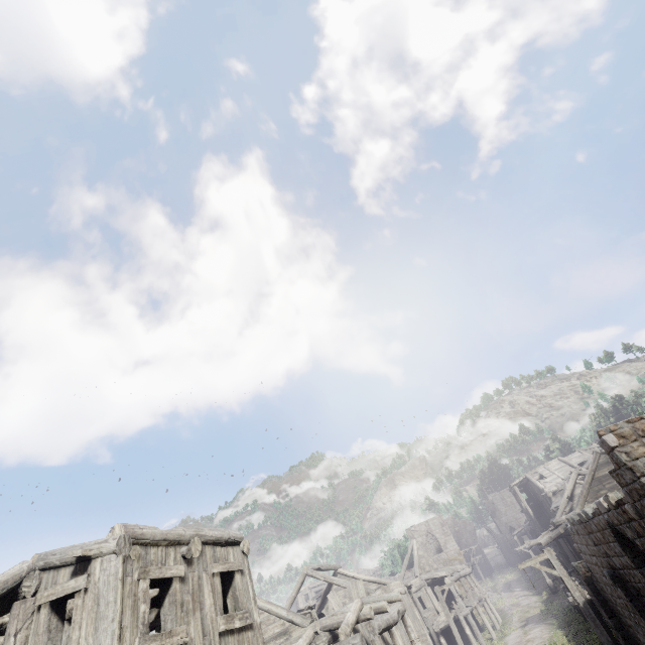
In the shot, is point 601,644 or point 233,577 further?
point 601,644

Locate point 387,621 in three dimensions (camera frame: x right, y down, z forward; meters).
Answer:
(2.85, 13.08, 14.12)

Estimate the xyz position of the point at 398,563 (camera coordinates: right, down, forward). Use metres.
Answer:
(12.44, 39.46, 52.72)

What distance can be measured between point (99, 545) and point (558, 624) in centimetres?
3336

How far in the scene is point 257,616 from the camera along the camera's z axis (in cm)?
905

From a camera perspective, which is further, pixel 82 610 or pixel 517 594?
pixel 517 594

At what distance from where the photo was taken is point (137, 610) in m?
6.47

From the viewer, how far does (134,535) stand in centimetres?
715

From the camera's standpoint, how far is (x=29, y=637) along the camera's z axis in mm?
6414

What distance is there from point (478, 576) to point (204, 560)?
245 feet

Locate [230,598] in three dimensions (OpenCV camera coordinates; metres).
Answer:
(-2.56, 7.64, 8.94)

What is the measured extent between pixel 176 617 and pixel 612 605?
20283 mm

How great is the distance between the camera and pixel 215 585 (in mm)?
8414

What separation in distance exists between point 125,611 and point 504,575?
2774 inches

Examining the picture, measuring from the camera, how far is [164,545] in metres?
7.78

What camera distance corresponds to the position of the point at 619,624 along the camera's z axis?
50.8 feet

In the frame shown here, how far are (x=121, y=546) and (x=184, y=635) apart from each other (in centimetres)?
240

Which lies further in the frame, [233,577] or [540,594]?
[540,594]

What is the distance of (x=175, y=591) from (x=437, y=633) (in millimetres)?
28898

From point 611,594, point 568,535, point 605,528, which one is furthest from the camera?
point 568,535

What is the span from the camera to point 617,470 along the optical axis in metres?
8.48

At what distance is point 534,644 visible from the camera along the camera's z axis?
854 inches

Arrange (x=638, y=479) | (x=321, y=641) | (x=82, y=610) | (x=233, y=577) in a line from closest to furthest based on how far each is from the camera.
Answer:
(x=82, y=610) < (x=638, y=479) < (x=233, y=577) < (x=321, y=641)
